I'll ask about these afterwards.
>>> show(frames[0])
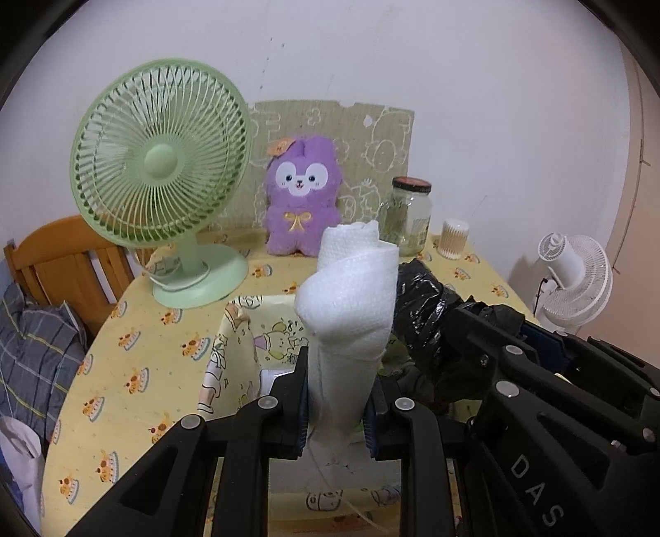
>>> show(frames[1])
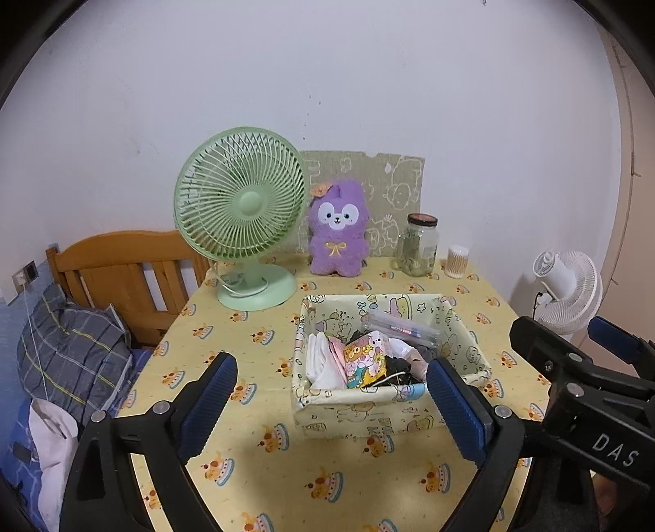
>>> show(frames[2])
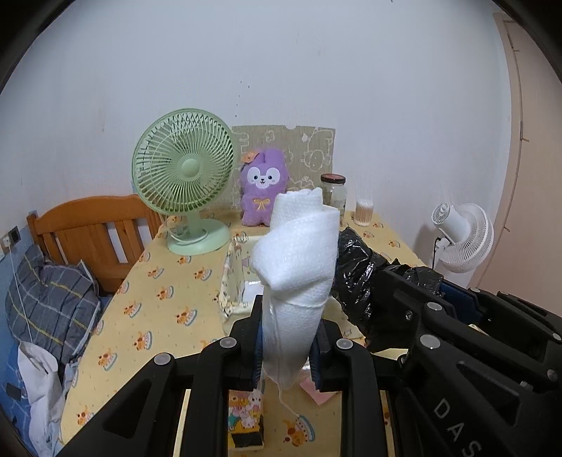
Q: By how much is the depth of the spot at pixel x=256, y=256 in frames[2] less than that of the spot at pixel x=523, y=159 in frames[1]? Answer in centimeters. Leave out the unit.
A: 45.7
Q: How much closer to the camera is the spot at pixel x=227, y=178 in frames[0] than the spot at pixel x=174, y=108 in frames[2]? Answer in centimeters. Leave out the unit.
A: 23.6
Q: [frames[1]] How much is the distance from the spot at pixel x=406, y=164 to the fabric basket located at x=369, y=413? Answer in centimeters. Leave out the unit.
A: 56.8
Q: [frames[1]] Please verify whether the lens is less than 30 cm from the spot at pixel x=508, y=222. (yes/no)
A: No
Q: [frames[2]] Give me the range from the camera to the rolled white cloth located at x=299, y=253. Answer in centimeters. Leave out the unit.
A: 6.5
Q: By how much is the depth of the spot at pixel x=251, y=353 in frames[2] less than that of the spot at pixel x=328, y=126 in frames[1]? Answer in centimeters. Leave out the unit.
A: 43.7
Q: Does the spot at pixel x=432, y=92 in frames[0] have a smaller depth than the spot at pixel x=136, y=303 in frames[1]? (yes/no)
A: Yes
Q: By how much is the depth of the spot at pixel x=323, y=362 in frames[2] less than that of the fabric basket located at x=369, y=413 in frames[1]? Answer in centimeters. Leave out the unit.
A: 14.2
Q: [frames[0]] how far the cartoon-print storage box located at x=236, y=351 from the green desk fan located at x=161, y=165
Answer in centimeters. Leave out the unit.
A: 18.7
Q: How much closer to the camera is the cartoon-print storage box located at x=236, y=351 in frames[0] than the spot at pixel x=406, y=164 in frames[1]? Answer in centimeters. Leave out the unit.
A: 38.2
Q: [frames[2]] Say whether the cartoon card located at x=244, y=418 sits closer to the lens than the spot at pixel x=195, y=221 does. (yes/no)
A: Yes
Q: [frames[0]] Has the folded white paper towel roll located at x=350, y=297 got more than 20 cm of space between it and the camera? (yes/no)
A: No
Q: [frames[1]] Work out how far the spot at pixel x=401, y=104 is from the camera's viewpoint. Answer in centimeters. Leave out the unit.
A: 48.1
